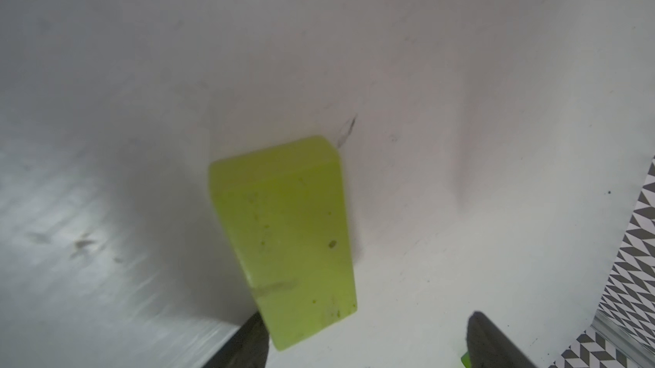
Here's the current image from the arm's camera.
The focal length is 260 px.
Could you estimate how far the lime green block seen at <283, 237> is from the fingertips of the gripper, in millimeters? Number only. 48
